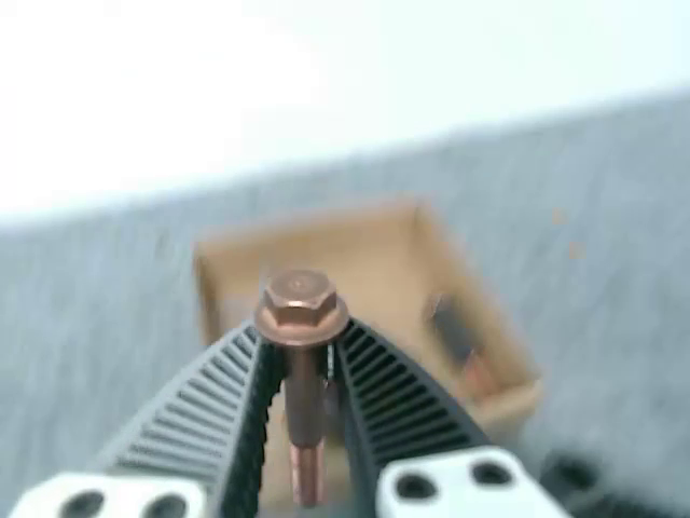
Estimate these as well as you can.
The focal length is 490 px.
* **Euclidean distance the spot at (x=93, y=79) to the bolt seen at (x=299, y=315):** 0.326 metres
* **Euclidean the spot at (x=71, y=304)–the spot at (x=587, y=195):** 0.449 metres
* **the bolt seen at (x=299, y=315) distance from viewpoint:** 0.107 metres
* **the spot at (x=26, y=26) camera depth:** 0.309 metres
